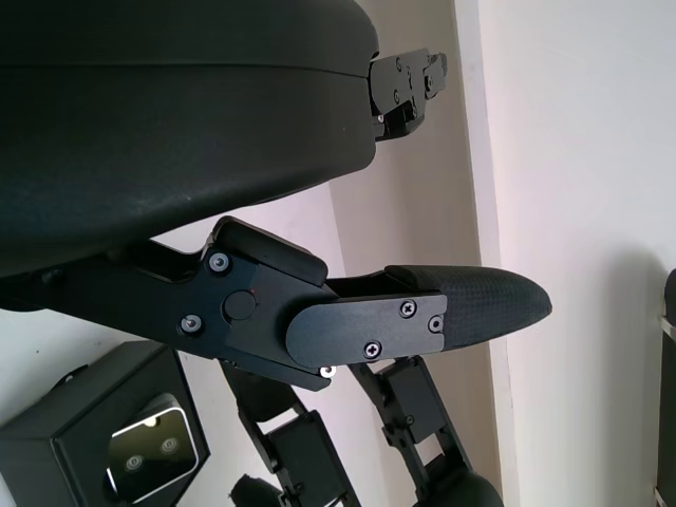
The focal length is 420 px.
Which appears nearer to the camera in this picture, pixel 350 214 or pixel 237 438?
pixel 237 438

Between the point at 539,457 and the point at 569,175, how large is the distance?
1.598 ft

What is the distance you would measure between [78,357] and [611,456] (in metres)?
0.835

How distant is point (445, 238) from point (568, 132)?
0.214 meters

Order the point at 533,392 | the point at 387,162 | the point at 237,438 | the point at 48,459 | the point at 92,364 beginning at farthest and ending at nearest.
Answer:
the point at 533,392, the point at 387,162, the point at 237,438, the point at 92,364, the point at 48,459

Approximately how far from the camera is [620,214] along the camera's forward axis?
575 mm

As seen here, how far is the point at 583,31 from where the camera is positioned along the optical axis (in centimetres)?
50.5

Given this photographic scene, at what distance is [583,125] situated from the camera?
540mm

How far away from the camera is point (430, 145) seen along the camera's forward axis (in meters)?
0.518

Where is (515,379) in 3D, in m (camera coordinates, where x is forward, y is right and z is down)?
(0.666, 0.289, 0.210)

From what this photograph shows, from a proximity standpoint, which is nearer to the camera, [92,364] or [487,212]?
[92,364]

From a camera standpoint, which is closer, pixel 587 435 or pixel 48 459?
pixel 48 459

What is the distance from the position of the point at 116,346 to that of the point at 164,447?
0.211 feet

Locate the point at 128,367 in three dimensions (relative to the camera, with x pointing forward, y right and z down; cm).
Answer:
(20.2, -10.3, 5.8)

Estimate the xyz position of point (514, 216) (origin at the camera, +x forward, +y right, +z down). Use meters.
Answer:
(0.581, 0.250, -0.047)

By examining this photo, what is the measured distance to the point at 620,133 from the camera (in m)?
0.541

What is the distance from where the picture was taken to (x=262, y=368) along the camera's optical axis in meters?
0.084

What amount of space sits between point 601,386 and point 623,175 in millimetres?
339

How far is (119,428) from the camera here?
18.6 centimetres

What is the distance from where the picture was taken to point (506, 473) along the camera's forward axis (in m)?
0.615

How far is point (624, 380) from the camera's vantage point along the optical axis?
65.7 cm

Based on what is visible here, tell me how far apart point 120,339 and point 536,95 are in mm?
542

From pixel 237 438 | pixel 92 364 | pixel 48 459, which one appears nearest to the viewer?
pixel 48 459
